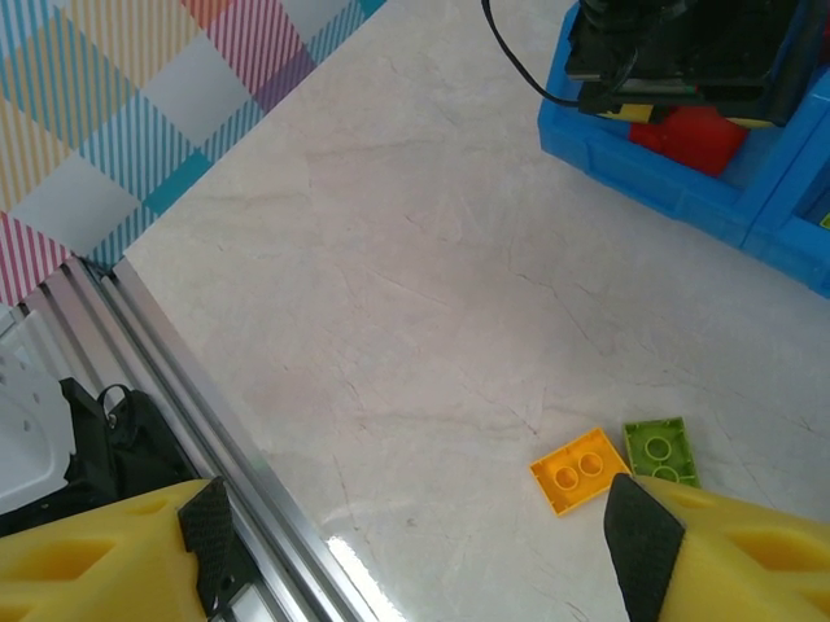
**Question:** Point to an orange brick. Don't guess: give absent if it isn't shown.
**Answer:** [580, 473]

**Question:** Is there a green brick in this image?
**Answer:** Yes

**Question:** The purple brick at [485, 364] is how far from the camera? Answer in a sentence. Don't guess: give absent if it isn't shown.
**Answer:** absent

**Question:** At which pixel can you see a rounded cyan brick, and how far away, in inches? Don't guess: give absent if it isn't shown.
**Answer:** absent

